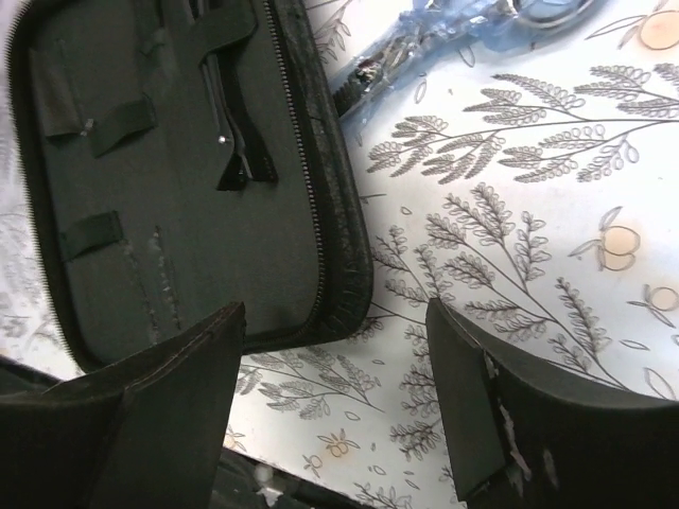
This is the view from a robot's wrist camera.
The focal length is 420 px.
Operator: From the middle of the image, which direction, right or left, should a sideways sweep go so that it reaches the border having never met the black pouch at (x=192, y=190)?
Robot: right
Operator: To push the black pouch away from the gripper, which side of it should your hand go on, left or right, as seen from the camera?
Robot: right
